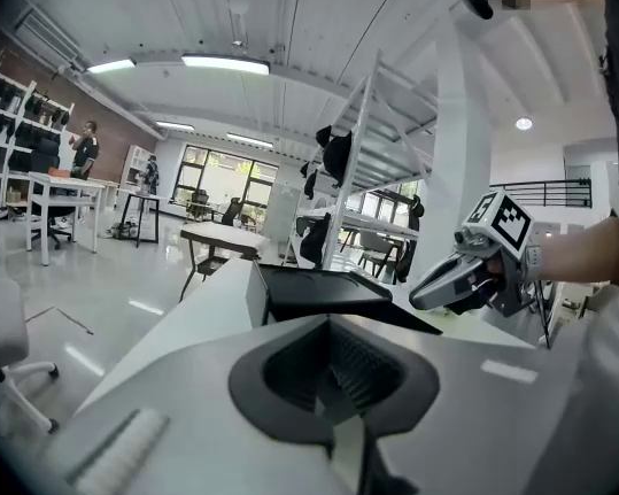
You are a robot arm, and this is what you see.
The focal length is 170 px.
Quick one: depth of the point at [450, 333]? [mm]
317mm.

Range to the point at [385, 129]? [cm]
118.9cm.

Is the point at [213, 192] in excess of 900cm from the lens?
No.

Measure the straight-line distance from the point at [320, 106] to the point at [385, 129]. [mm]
1881mm.

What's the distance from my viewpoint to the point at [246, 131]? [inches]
140.1in.

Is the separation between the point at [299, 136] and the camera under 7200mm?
Yes.

